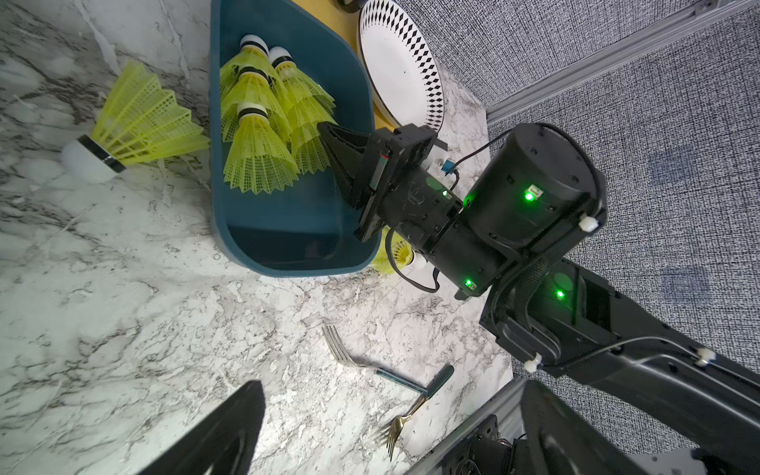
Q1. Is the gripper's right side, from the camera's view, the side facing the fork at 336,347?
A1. no

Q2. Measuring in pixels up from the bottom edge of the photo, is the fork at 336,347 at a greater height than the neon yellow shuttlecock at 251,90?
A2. no

